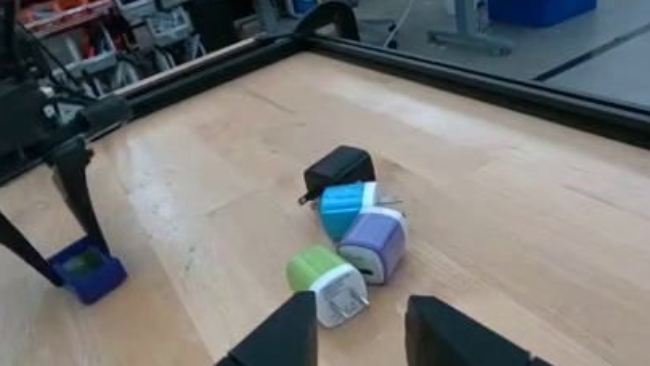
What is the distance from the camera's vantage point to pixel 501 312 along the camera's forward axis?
9.99 inches

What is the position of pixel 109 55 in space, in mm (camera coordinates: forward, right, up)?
(2155, -880, 517)

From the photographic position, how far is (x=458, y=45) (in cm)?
323.6

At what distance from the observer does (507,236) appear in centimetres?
30.2

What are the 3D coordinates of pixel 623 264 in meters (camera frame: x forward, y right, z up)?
(0.263, 0.149, -0.041)

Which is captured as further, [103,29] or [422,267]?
[103,29]

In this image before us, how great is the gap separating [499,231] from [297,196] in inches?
6.04

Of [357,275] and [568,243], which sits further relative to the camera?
[568,243]

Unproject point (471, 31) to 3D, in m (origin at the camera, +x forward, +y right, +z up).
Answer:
(3.241, 0.872, 0.901)

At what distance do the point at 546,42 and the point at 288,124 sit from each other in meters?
2.82

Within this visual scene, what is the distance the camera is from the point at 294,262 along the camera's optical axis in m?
0.28

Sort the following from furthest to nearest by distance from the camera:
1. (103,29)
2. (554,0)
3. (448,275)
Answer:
(554,0) → (103,29) → (448,275)

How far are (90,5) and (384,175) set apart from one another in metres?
2.08

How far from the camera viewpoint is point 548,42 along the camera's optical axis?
2947mm

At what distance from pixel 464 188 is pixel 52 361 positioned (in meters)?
0.28

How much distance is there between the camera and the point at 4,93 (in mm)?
296

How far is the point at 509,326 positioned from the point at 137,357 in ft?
0.65

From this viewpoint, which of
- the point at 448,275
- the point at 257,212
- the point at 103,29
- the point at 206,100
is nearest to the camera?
the point at 448,275

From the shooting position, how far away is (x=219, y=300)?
1.022 ft

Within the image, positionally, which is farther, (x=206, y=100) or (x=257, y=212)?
(x=206, y=100)

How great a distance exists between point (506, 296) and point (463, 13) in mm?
3200

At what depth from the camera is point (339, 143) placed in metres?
0.46

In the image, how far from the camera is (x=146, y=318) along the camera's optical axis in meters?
0.31
